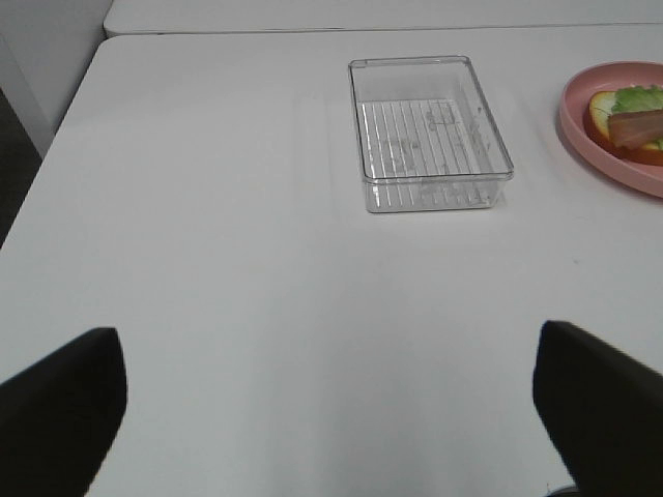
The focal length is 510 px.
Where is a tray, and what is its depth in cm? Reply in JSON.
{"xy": [430, 191], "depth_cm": 46.5}
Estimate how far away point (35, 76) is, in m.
0.538
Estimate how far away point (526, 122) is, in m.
0.571
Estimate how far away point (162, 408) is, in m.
0.360
